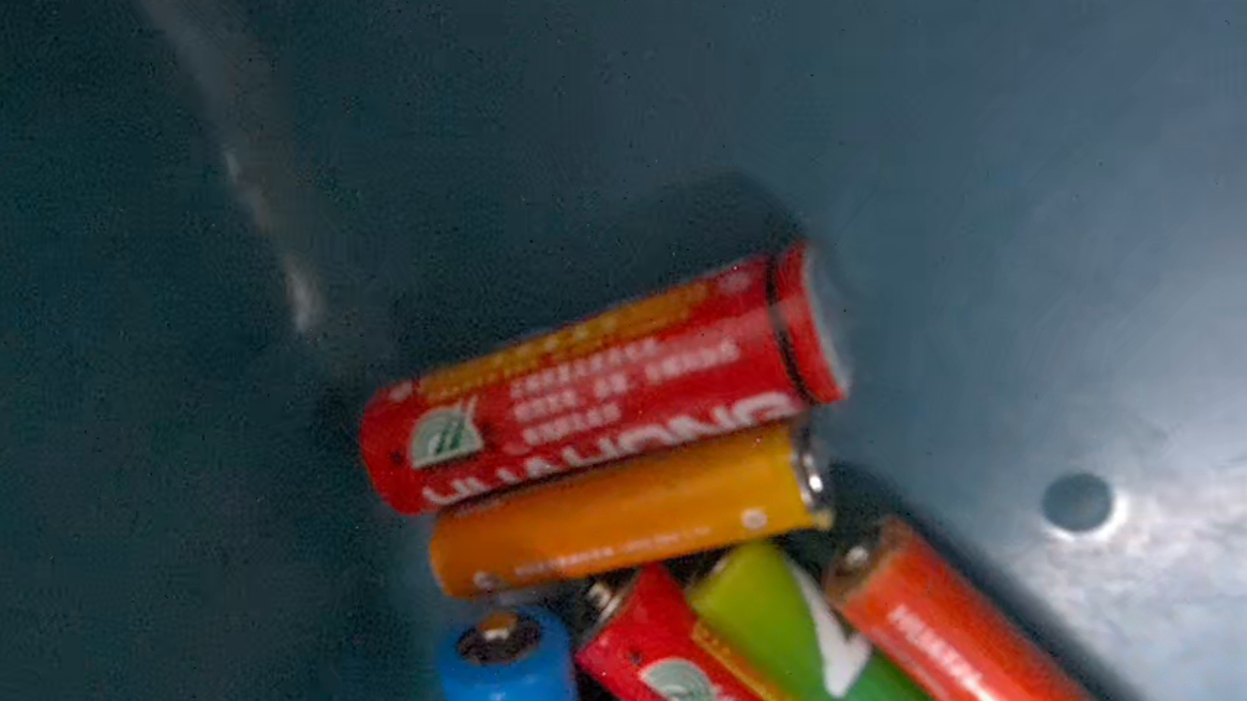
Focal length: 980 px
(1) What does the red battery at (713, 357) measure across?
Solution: Around 1.3cm.
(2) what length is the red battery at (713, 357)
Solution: Around 4.8cm.
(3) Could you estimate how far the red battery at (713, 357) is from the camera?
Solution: Around 8.7cm.
